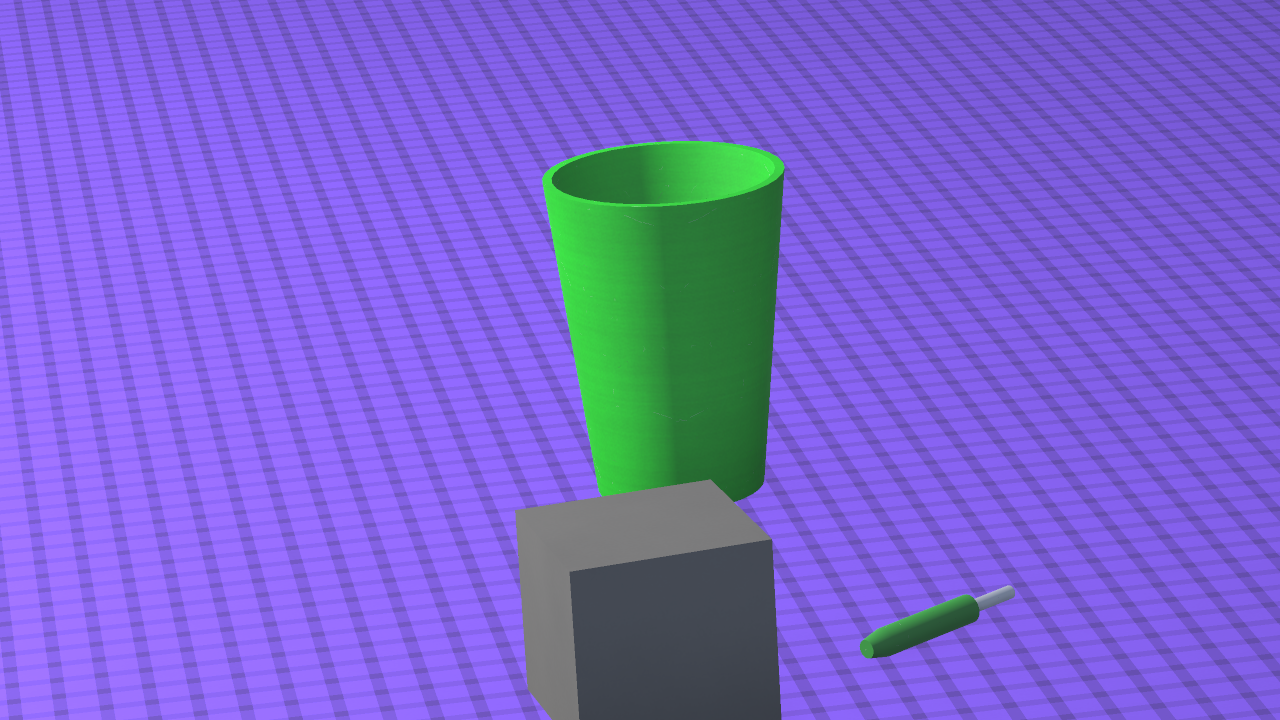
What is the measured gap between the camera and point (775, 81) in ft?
6.432

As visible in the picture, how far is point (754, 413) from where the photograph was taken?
1449 millimetres

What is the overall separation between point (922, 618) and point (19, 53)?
872 mm

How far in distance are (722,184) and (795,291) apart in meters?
0.199

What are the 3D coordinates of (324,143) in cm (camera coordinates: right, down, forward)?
(-13.1, -9.0, 190.6)

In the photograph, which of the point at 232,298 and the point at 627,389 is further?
the point at 232,298

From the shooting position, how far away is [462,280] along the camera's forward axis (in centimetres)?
170.5

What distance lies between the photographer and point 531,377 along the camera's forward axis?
1589mm

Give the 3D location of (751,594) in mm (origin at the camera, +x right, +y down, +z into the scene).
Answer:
(31, 64, 1264)

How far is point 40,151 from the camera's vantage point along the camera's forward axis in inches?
75.59

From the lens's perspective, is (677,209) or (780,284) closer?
(677,209)

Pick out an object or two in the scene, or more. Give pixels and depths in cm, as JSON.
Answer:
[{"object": "block", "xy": [649, 607], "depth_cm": 125.6}]

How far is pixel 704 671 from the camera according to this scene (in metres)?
1.266

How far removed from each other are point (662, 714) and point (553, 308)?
0.417 m

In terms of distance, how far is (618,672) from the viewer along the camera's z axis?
125.9 centimetres

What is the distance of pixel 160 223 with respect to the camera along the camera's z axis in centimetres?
180.3

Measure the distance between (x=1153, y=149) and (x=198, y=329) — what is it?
1.320 feet

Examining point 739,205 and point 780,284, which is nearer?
point 739,205
